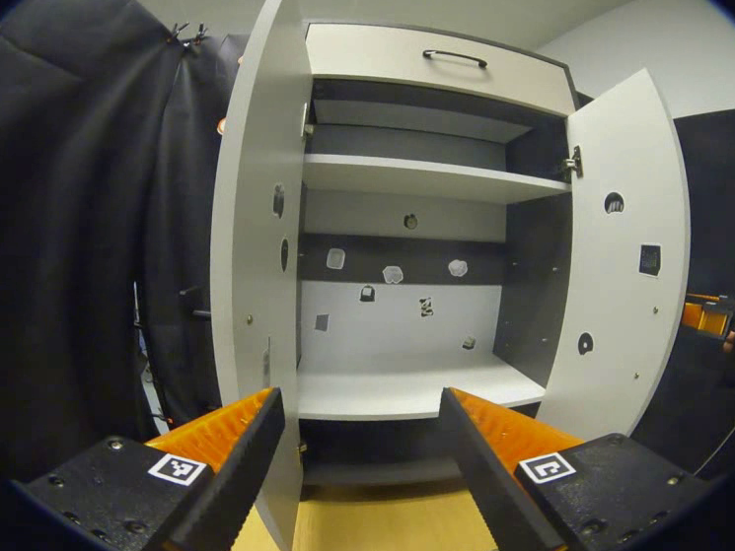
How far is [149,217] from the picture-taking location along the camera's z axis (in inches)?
25.21

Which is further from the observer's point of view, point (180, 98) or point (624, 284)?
point (180, 98)

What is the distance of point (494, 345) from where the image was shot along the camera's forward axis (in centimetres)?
75.6

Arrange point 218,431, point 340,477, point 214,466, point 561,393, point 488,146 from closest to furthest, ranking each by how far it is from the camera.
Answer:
point 214,466 < point 218,431 < point 561,393 < point 340,477 < point 488,146

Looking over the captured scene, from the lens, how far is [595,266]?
15.86 inches

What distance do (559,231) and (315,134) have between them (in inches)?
22.52

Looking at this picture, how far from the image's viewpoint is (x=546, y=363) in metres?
0.525

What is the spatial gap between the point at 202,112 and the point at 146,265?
18.70 inches

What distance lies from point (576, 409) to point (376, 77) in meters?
0.684

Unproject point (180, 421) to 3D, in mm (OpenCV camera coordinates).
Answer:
(-571, 525, 751)

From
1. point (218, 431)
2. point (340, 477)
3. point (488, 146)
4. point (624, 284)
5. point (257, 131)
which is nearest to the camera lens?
point (218, 431)

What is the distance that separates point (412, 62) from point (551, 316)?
0.568 m

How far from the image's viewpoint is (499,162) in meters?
0.701

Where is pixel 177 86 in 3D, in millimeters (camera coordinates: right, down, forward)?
(-527, -583, 598)

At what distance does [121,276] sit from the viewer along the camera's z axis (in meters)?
0.577

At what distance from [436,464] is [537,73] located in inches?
35.34

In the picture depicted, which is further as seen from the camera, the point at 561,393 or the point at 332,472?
the point at 332,472

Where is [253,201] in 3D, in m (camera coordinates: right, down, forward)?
(-0.078, -0.056, 0.199)

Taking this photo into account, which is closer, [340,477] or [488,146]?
[340,477]

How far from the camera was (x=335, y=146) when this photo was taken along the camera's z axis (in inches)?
25.71

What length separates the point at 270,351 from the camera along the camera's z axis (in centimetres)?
27.5

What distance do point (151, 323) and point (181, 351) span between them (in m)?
0.118

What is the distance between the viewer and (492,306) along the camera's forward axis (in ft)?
2.466
